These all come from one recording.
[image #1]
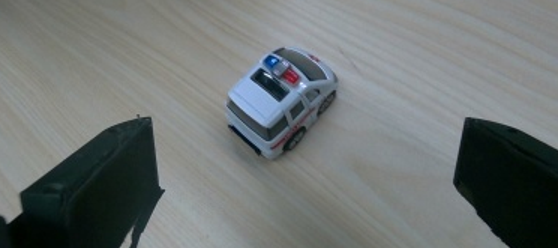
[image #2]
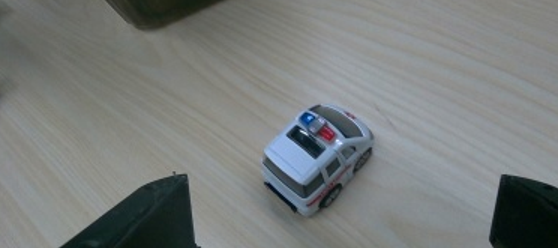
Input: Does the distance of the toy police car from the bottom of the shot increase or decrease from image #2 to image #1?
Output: Increase
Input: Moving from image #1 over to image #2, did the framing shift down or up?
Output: Up
